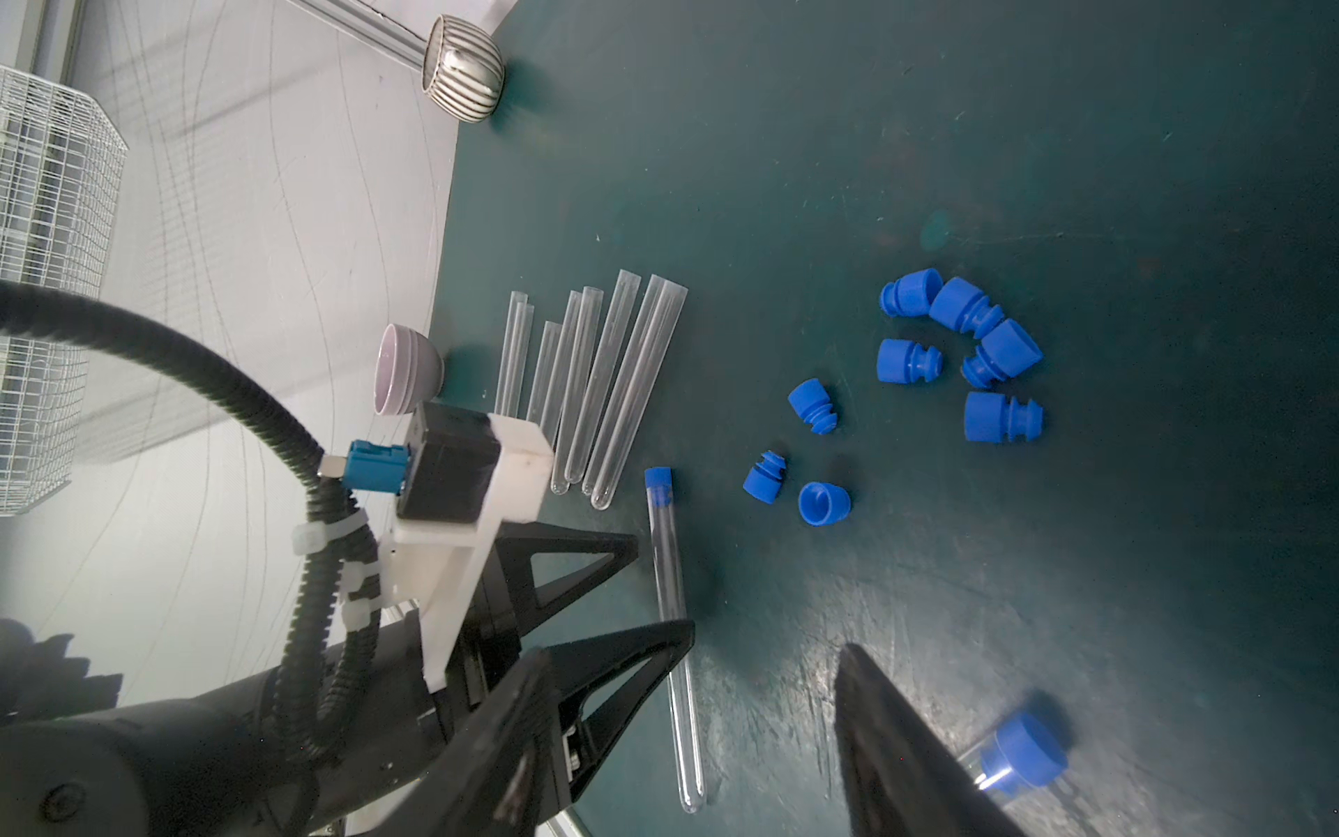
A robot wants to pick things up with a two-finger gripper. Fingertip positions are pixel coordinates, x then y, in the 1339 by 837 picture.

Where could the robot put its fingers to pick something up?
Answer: [[795, 504], [874, 503]]

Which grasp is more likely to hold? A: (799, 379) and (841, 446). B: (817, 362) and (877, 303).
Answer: A

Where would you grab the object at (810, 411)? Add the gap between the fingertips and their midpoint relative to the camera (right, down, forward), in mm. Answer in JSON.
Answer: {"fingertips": [[794, 437], [852, 378]], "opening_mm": 36, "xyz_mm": [62, 0, 214]}

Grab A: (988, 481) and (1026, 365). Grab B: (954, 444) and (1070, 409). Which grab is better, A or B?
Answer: B

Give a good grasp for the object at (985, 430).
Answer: [[923, 444], [1109, 397]]

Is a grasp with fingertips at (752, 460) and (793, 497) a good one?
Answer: Yes

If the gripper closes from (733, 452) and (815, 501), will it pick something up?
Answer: No

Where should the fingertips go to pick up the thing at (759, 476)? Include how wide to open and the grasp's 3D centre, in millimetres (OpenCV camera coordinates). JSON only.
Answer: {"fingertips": [[746, 462], [796, 499]], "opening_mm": 34, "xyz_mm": [42, 33, 230]}

